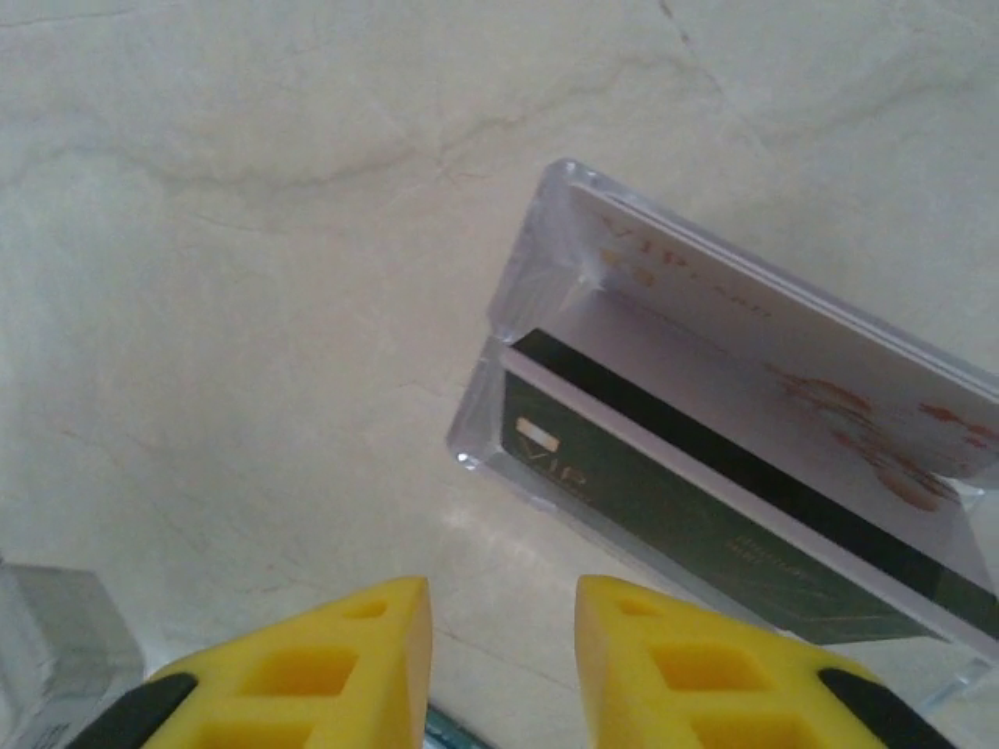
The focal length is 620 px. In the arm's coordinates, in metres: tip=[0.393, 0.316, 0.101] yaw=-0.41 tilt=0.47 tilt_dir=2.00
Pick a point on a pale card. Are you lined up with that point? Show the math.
Pale card: at (781, 359)
Spot straight below the gripper: (608, 457)
Gap right in the image ~ 0.039 m
Gap up in the image ~ 0.034 m
Image right, in the arm's axes = (cos(yaw), sin(yaw)) = (cos(-0.41), sin(-0.41)) = (0.917, -0.399)
Image up, in the arm's axes = (-sin(yaw), cos(yaw)) = (0.399, 0.917)
Move = gap right * image right + gap up * image up = 0.039 * (0.917, -0.399) + 0.034 * (0.399, 0.917) = (0.049, 0.016) m
Goal = tip + move = (0.393, 0.316) + (0.049, 0.016) = (0.442, 0.332) m
Length of the move = sqrt(0.049**2 + 0.016**2) = 0.052 m
Lined up (within 0.02 m)? 0.052 >= 0.02, so no
